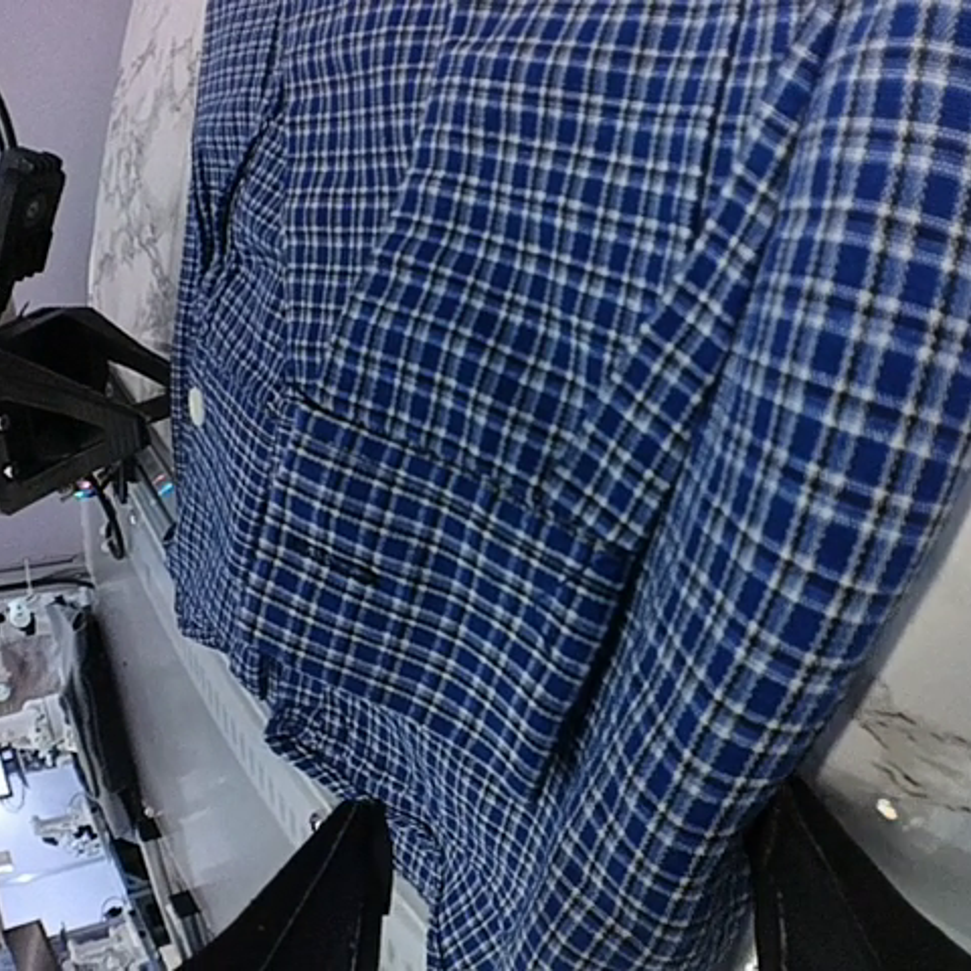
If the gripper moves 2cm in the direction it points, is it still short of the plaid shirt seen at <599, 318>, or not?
Yes
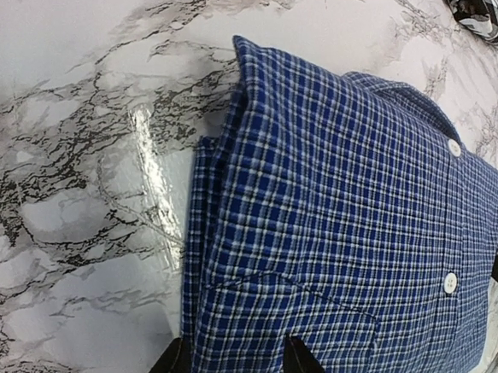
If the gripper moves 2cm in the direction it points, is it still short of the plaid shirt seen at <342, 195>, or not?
Yes
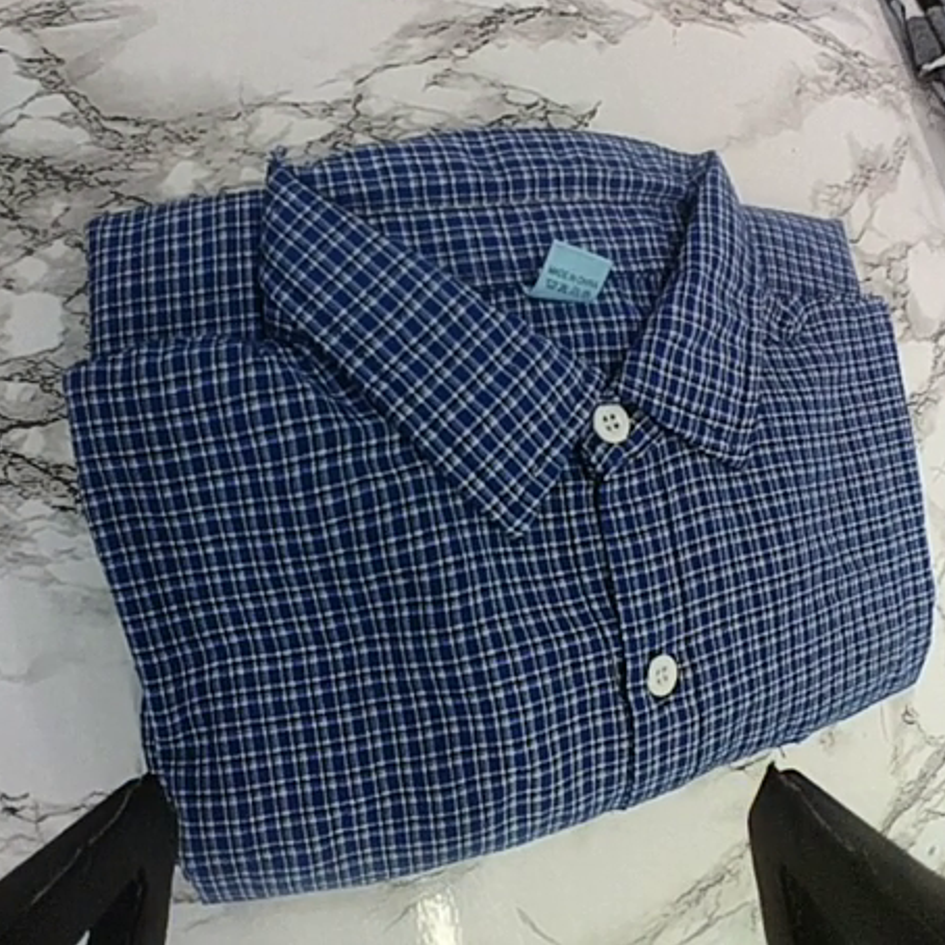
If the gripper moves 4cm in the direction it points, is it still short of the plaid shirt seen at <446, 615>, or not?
Yes
